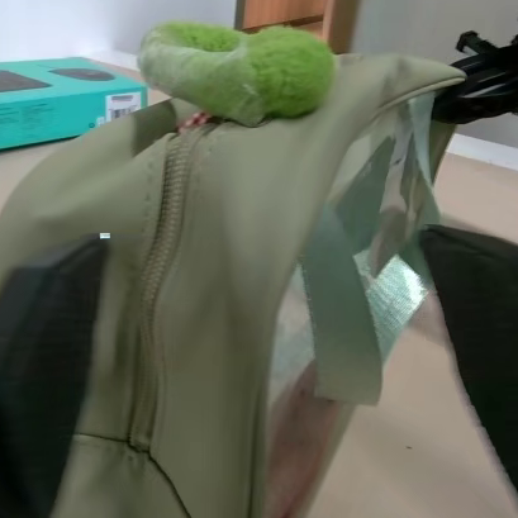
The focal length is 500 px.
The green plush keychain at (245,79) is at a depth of 12 cm.
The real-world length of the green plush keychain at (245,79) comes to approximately 5 cm.
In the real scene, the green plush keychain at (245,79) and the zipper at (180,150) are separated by 2 cm, point to point.
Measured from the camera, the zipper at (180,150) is 11 cm away.
